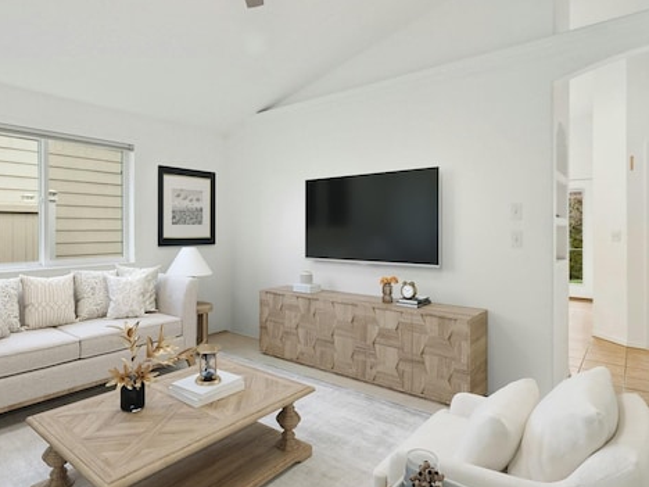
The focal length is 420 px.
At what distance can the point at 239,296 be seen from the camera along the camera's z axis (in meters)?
5.17

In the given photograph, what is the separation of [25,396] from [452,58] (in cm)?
407

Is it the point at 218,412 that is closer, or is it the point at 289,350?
the point at 218,412

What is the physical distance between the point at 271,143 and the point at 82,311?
8.53 feet

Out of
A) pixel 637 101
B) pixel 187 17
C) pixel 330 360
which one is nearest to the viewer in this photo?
pixel 187 17

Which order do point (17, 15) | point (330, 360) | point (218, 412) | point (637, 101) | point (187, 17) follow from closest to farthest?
point (218, 412)
point (17, 15)
point (187, 17)
point (330, 360)
point (637, 101)

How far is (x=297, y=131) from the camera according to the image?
4570mm

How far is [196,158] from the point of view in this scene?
190 inches

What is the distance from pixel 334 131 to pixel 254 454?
3.05 m

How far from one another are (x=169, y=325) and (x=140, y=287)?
0.44 metres

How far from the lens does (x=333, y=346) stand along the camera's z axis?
3.74m

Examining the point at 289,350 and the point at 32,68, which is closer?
the point at 32,68

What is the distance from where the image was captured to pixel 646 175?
470 centimetres

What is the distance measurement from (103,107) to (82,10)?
4.16ft

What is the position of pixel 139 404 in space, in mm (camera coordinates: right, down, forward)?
(-920, 796, 2041)

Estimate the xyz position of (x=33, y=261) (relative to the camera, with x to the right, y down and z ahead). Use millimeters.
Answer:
(-2657, 164, 3698)

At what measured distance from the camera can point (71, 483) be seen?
1976 mm

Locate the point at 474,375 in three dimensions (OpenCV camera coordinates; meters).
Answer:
(1.07, 0.95, 3.12)

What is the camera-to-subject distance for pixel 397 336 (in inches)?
132

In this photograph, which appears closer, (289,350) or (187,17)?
(187,17)

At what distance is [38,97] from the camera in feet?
11.4

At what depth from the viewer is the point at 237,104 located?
4.58m

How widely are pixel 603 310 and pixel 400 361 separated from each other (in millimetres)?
3134
